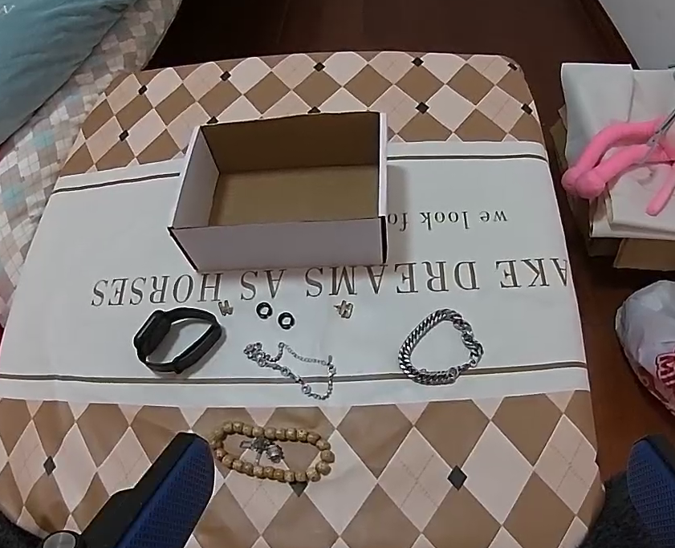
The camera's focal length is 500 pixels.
The spot at pixel 164,29 sits deeper in the scene than the spot at pixel 10,168, by 0.25 metres.
The z-distance from the camera to the spot at pixel 457,100 is 0.53 metres.
From the viewpoint of this photo, the spot at pixel 424,150 is 0.50 metres away.
